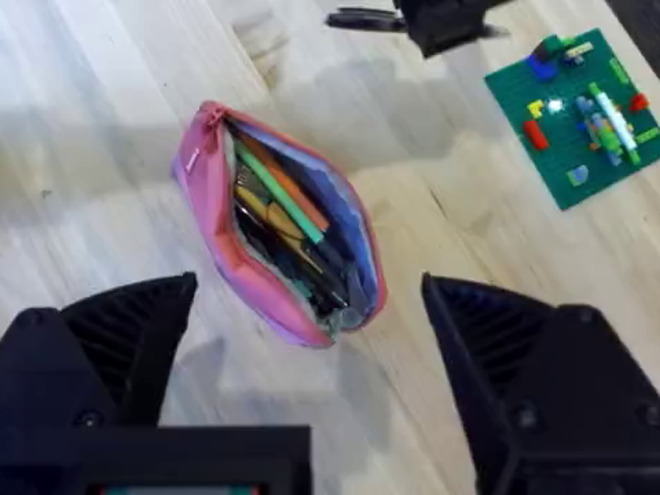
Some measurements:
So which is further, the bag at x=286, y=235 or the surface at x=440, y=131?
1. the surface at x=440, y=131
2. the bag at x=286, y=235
1. the surface at x=440, y=131
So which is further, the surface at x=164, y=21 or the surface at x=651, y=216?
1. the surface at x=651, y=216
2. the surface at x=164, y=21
1. the surface at x=651, y=216
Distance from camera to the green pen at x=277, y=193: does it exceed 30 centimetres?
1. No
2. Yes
2. Yes
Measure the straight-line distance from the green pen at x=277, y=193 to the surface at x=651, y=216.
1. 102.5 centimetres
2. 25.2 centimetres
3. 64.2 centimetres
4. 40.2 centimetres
4. 40.2 centimetres
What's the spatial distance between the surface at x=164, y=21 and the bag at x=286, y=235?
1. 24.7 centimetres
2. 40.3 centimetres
1. 24.7 centimetres
